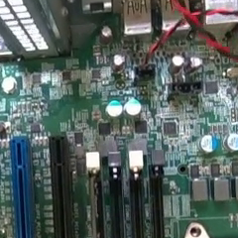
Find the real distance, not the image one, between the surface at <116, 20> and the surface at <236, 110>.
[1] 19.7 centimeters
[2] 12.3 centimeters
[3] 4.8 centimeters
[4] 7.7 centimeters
4
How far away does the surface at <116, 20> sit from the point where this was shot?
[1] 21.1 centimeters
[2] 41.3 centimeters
1
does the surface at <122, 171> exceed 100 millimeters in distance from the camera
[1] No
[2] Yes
2
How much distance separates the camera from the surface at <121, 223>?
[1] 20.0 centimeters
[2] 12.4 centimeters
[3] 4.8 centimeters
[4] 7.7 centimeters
1
